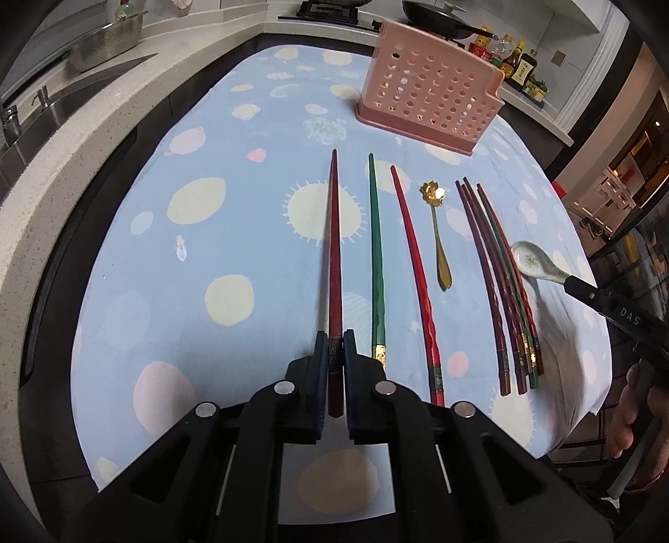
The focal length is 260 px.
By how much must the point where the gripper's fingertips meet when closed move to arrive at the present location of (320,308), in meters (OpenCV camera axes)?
(-0.009, -0.011, 0.037)

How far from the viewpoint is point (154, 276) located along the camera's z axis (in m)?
0.150

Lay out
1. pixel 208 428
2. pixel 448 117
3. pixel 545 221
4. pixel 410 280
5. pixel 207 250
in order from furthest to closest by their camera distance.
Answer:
pixel 545 221 → pixel 448 117 → pixel 410 280 → pixel 207 250 → pixel 208 428

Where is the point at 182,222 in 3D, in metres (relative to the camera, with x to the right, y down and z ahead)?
(-0.119, -0.039, 0.174)

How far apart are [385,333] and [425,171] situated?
201 millimetres

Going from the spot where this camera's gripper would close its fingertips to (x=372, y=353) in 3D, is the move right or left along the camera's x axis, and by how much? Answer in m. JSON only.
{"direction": "right", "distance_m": 0.025}

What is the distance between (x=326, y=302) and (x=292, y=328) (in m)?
0.029

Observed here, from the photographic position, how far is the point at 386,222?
21.6 cm

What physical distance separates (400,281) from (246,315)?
113 mm

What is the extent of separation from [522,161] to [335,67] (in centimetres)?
42.9

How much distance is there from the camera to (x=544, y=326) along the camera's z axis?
0.662 feet

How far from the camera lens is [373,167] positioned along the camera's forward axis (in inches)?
9.68

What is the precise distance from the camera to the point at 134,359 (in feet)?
0.399

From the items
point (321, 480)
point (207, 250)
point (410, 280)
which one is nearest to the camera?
point (321, 480)

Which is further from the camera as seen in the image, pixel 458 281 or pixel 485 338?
pixel 458 281

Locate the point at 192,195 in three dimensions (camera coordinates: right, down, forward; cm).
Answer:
(-12.0, -6.4, 18.6)

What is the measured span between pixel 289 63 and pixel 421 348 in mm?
526

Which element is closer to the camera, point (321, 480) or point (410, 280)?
point (321, 480)

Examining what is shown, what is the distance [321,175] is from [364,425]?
0.212m

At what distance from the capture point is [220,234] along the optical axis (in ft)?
0.578

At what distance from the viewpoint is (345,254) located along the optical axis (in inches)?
7.54

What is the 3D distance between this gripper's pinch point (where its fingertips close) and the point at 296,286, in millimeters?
54

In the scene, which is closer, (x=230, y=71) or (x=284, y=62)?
(x=230, y=71)

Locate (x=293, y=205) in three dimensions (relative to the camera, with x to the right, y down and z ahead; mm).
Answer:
(-33, -53, 203)

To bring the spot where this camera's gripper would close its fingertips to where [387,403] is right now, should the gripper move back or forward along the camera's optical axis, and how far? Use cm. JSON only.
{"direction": "back", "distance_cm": 6.3}

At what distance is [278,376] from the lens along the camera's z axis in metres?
0.141

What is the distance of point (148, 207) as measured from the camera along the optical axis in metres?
0.173
